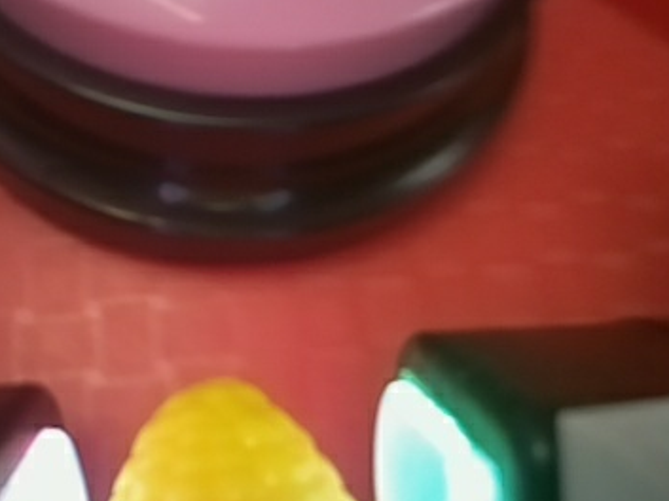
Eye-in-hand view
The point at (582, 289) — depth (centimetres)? 9.1 centimetres
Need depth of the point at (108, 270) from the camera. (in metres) 0.078 metres
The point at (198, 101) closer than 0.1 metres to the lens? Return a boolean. true
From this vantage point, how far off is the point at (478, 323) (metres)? 0.086 metres
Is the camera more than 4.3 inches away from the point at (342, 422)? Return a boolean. false
